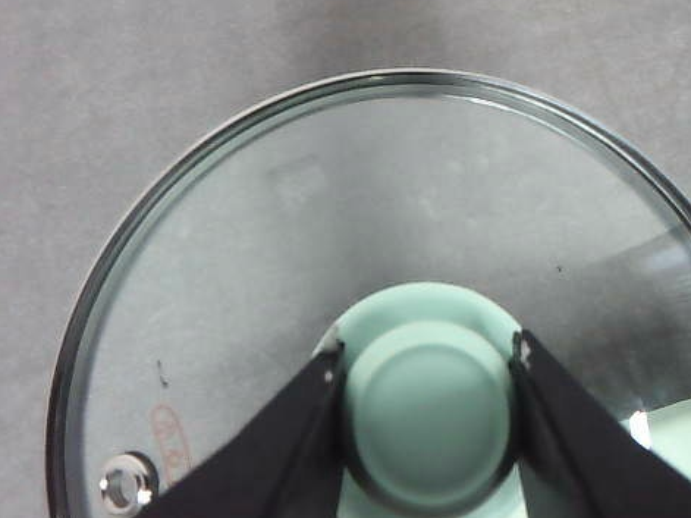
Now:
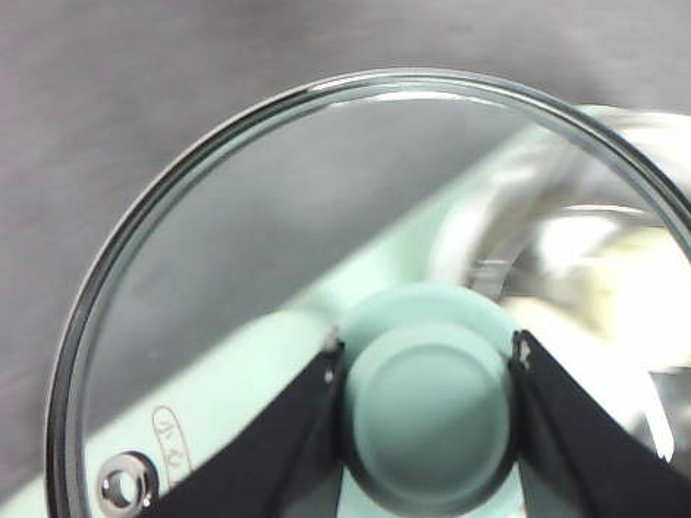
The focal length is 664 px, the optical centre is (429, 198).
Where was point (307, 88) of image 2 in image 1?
moved
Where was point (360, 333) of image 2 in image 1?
moved
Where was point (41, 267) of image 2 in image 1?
[476, 256]
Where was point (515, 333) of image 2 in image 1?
on the gripper
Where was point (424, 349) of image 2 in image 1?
moved
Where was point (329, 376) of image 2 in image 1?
on the gripper
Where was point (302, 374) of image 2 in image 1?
on the gripper
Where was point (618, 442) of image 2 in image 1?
on the gripper
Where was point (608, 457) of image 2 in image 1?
on the gripper
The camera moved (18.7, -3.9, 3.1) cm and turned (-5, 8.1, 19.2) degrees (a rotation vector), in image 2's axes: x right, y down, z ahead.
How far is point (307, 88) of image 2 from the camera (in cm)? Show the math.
Same point in image 1: it moved, so can't triangulate
Estimated depth ≈ 15.9 cm
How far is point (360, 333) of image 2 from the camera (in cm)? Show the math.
Same point in image 1: it moved, so can't triangulate
Estimated depth ≈ 11.3 cm
